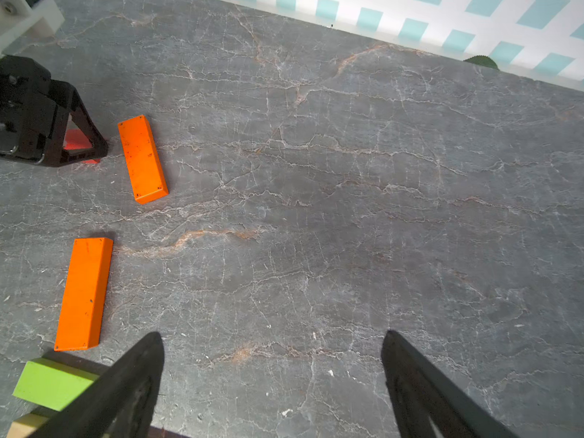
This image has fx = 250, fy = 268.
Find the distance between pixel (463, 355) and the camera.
about 235mm
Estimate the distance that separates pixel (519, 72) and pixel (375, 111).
about 238mm
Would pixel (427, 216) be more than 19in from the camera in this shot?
nope
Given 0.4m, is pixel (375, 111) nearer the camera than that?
yep
